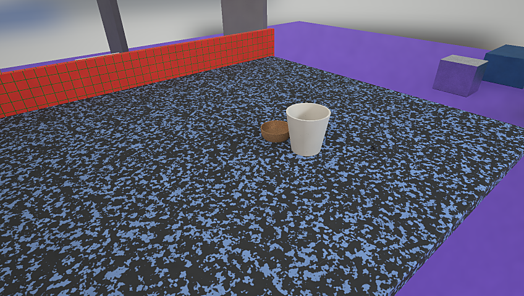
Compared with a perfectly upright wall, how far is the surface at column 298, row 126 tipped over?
~9°
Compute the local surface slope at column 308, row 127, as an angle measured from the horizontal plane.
~81°
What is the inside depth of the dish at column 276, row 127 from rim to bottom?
~16 millimetres
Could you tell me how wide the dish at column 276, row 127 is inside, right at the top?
~62 millimetres
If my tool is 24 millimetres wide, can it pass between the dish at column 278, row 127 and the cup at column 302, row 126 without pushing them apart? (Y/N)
N
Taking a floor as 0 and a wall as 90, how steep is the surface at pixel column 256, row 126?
~0°
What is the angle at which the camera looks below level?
~31°
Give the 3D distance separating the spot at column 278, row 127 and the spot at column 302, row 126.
~139 millimetres
